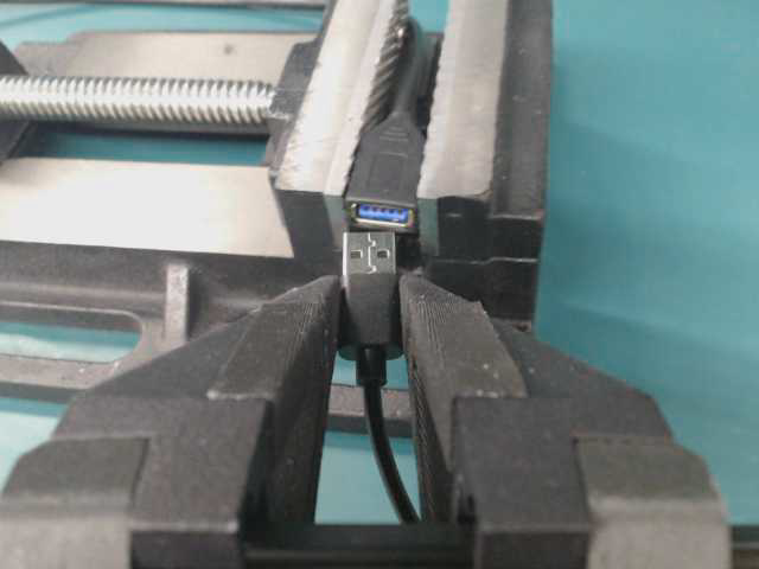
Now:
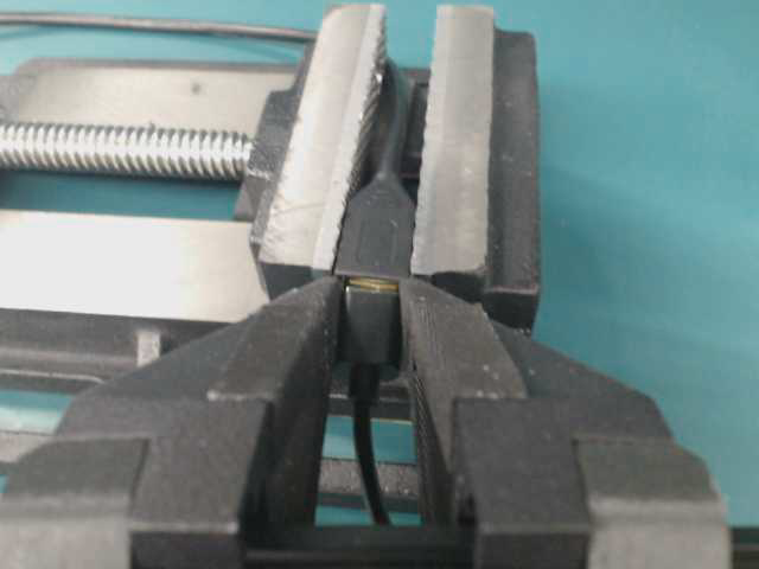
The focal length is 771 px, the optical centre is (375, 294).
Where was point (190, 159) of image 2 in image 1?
[218, 107]
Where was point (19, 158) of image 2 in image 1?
[61, 109]
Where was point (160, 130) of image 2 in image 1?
[191, 81]
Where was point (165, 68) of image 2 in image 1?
[200, 32]
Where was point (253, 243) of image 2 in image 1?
[272, 177]
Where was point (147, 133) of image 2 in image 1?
[179, 84]
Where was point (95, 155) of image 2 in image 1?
[130, 105]
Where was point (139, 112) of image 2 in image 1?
[175, 71]
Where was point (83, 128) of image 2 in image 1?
[120, 80]
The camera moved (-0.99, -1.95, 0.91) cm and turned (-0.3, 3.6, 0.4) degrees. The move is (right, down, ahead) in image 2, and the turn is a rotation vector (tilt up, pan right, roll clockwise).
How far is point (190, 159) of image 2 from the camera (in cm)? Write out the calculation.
Match in image 1: (218, 107)
Lens distortion: small
With the camera's turn undone = (218, 107) rotated by (0.3, -3.6, -0.4) degrees = (165, 101)
Parallax in y = 101 - 159 = -58 px
Pixels from centre = 101 - 294 = -193 px
Depth = (focal length × move down - pixels from centre × move ahead) / parallax = (771 × (-1.95) - (-193) × 0.91) / (-58) = (-1503.45 - (-175.63)) / (-58) = -1327.82 / (-58) = 22.9 cm
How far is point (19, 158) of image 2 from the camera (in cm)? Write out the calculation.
Match in image 1: (61, 109)
Lens distortion: small
With the camera's turn undone = (61, 109) rotated by (0.3, -3.6, -0.4) degrees = (1, 102)
Parallax in y = 102 - 158 = -56 px
Pixels from centre = 102 - 294 = -192 px
Depth = (focal length × move down - pixels from centre × move ahead) / parallax = (771 × (-1.95) - (-192) × 0.91) / (-56) = (-1503.45 - (-174.72)) / (-56) = -1328.73 / (-56) = 23.7 cm
